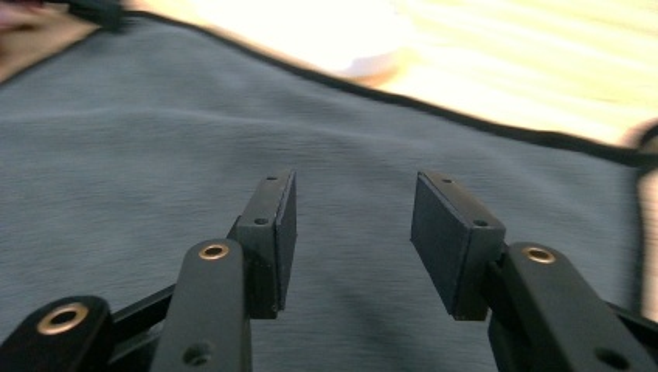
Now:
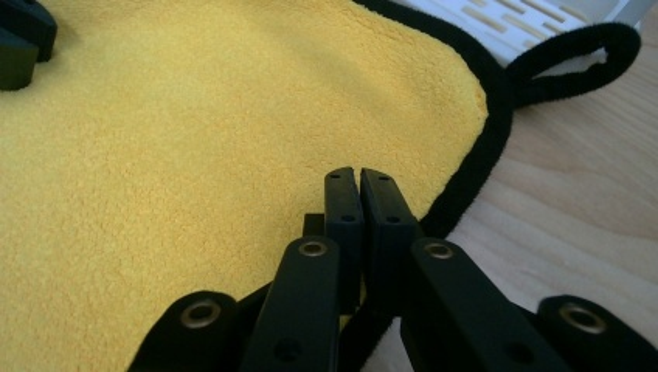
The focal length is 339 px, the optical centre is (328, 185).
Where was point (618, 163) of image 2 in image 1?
[407, 116]
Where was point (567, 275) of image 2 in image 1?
[363, 181]
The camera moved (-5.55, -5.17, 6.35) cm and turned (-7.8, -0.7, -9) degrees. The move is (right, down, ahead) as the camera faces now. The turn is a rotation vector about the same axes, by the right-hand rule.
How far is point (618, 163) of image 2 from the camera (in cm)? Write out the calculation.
Same point in image 1: (407, 116)
Lens distortion: small
Corrected for the turn = (407, 116) rotated by (7.8, 0.7, 9) degrees = (428, 80)
Disparity in x = 428 − 618 = -190 px
Pixels from centre = 428 − 328 = 100 px
Depth = (focal length × move right − pixels from centre × move ahead) / disparity = (339 × (-5.55) − 100 × 6.35) / (-190) = (-1881.45 − 635) / (-190) = -2516.45 / (-190) = 13.2 cm
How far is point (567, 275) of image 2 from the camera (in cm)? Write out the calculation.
Same point in image 1: (363, 181)
Lens distortion: small
Corrected for the turn = (363, 181) rotated by (7.8, 0.7, 9) degrees = (371, 141)
Disparity in x = 371 − 567 = -196 px
Pixels from centre = 371 − 328 = 43 px
Depth = (focal length × move right − pixels from centre × move ahead) / disparity = (339 × (-5.55) − 43 × 6.35) / (-196) = (-1881.45 − 273.05) / (-196) = -2154.5 / (-196) = 11.0 cm
